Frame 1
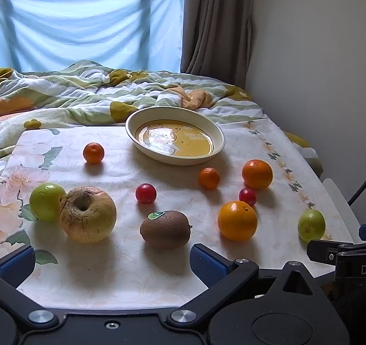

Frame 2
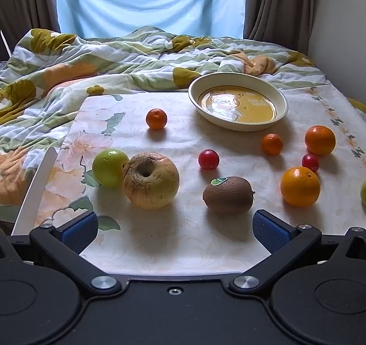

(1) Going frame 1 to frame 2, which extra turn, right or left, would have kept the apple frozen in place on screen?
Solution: right
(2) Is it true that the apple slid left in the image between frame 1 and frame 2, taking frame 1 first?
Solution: no
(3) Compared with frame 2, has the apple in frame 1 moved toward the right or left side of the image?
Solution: left
